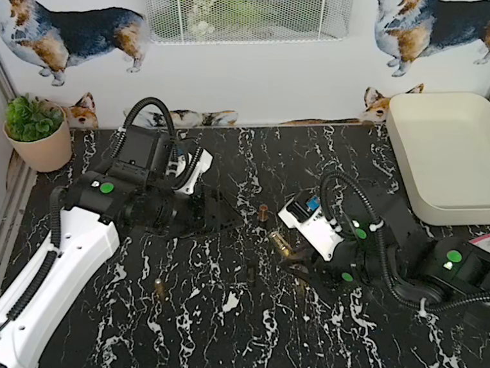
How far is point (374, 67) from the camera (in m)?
1.132
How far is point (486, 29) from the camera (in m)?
1.076
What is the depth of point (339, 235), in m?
0.639
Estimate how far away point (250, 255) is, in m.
1.000
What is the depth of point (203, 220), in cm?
65.7
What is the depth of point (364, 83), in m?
1.158
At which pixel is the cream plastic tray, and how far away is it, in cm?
(467, 184), 76.9 cm
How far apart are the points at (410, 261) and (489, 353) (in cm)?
46.1
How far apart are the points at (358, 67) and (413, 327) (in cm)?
58.9
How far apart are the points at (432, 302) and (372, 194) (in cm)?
13.8
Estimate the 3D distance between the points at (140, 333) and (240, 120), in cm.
60.3
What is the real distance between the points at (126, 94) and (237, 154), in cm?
31.5
